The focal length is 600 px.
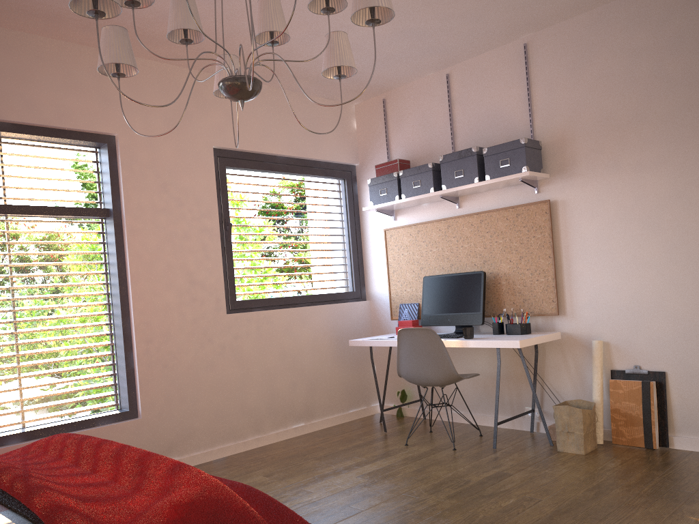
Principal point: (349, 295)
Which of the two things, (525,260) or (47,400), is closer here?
(47,400)

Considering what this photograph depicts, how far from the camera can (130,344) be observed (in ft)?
13.6

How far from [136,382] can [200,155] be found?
1.72m

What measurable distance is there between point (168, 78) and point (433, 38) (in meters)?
1.93

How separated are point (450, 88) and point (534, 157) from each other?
1.10 meters

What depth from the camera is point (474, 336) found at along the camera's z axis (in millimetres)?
4527

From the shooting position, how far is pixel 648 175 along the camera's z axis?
3856mm

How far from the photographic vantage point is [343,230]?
18.4ft

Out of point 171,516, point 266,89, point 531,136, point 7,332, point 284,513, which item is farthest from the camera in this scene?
point 266,89

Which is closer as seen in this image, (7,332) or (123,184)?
(7,332)

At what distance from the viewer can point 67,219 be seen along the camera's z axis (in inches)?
158

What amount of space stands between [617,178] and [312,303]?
102 inches

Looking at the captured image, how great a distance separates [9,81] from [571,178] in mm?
3678

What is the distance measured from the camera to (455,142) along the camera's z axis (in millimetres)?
4905

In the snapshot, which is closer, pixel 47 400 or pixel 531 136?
pixel 47 400

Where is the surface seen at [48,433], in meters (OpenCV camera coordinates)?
(-1.86, 0.86, 3.75)

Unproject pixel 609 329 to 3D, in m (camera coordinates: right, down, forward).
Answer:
(1.76, 0.24, 4.10)

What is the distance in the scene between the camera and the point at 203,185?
14.9 ft

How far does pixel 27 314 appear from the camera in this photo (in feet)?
12.5

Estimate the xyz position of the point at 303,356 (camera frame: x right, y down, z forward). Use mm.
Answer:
(-390, 519, 5115)

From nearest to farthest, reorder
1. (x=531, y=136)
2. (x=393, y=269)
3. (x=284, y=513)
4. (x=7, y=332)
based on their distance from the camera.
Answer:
(x=284, y=513), (x=7, y=332), (x=531, y=136), (x=393, y=269)

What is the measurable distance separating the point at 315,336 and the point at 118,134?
2.22 meters

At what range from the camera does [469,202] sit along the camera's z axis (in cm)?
484
